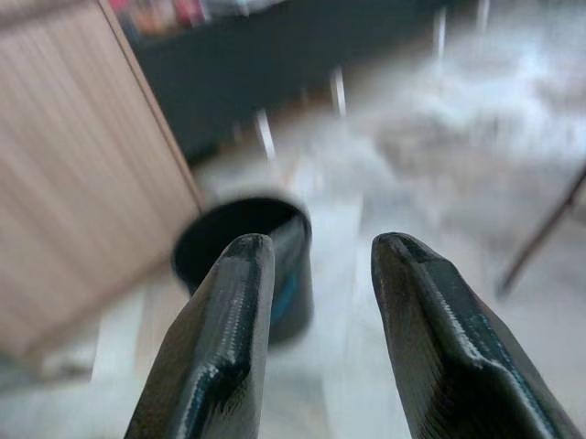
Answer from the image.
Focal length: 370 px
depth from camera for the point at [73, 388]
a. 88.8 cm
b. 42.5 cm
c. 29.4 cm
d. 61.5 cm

a

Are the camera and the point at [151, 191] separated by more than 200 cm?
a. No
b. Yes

a

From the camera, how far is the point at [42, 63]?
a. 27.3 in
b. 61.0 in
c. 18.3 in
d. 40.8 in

a

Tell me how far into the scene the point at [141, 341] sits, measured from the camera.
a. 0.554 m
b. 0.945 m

b

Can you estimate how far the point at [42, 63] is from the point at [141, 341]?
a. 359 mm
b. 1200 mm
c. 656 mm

c

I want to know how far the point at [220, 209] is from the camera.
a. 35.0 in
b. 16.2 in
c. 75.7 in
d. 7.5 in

a

